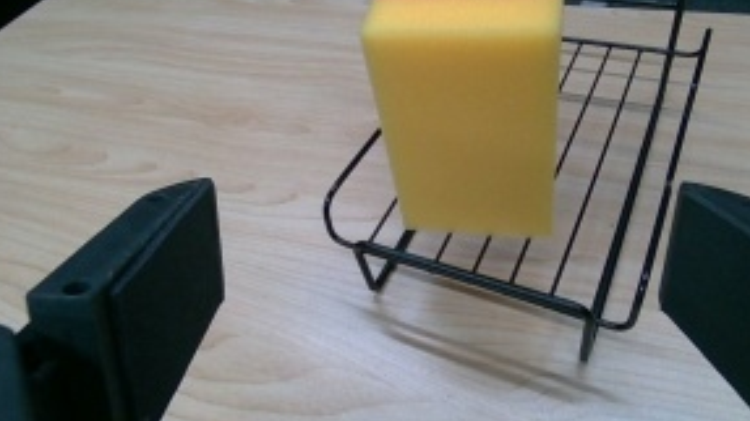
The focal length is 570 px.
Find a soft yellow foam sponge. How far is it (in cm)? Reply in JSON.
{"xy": [461, 40], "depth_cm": 19.2}
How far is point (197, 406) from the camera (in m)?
0.270
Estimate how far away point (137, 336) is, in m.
0.069
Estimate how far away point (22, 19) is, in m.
0.625
